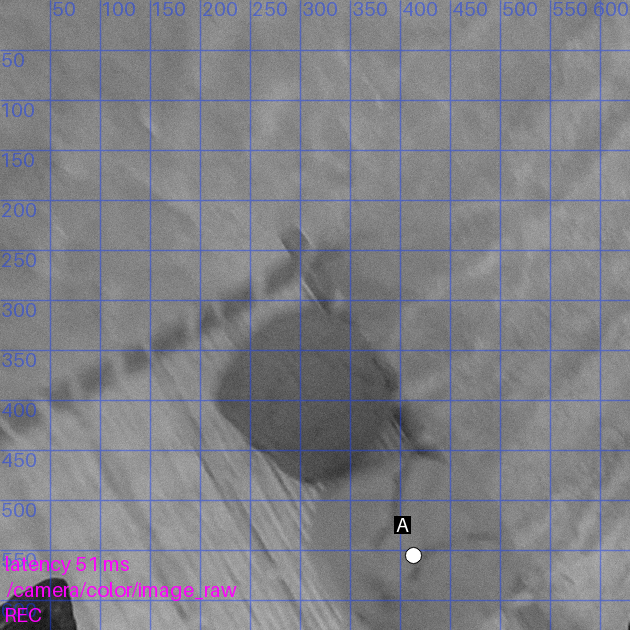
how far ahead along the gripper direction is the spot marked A 7.1 centimetres
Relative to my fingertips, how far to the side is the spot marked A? 1.8 centimetres right
